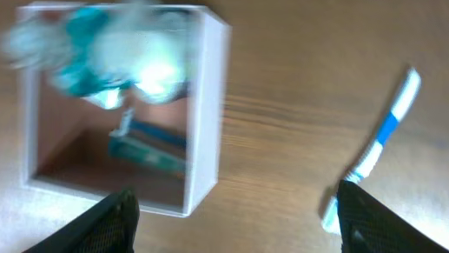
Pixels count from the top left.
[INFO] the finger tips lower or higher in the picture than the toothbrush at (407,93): lower
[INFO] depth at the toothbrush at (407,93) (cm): 28.6
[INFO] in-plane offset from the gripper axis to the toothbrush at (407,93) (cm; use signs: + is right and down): (+18.0, +4.5)
